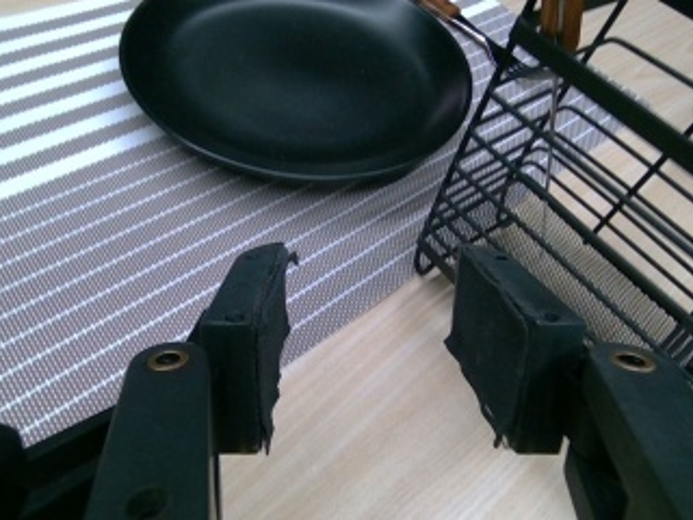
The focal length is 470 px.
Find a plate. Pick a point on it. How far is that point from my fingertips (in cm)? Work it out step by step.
Where the fingertips would meet: pixel (376, 287), depth ≈ 11.2 cm
Plate: pixel (297, 83), depth ≈ 29.8 cm
Forward = object depth − fingertip depth = 29.8 − 11.2 = 18.6 cm
Right of the fingertips ≈ -3.2 cm
Down from the fingertips ≈ -11.8 cm
Total distance = √(forward² + right² + down²) = √(18.6² + (-3.2)² + (-11.8)²) = 22.3 cm
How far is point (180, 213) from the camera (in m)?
0.240
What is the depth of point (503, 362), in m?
0.082
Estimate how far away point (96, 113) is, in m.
0.270
